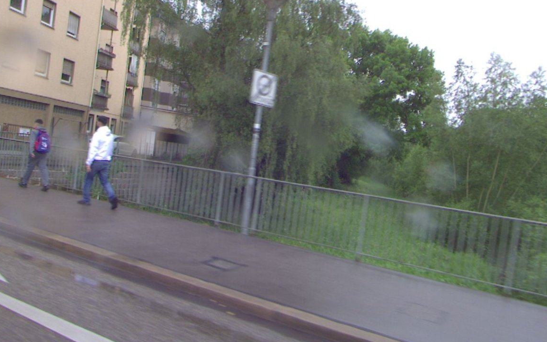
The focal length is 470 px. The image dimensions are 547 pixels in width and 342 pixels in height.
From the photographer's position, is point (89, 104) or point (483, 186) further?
point (483, 186)

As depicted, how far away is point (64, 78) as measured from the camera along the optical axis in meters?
29.8

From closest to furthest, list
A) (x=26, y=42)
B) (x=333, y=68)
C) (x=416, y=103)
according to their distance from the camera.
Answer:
1. (x=333, y=68)
2. (x=26, y=42)
3. (x=416, y=103)

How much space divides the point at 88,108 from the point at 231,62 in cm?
1512

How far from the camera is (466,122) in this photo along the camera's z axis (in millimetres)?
38955

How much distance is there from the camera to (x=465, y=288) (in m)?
19.0

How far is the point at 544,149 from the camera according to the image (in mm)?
33633

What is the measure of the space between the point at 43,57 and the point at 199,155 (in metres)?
10.8

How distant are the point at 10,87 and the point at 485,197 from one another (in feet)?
106

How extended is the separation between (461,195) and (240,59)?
20.4 m

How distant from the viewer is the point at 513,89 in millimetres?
32259

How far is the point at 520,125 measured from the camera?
33160 mm

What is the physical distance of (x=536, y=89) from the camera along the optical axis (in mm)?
34050

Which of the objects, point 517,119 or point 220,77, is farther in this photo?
point 517,119

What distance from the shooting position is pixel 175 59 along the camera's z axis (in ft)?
85.8

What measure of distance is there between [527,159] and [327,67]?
20.9 m

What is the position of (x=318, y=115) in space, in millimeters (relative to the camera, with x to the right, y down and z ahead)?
(2071, -2506, 21920)

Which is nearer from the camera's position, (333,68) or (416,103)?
(333,68)

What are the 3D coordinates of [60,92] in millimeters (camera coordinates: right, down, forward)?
(-13373, -4719, 28829)

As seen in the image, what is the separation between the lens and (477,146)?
114 feet

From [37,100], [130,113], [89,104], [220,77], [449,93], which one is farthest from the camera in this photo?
[130,113]

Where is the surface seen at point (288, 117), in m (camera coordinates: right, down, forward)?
(0.80, -2.68, 24.64)

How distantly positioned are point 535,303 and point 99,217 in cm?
1282
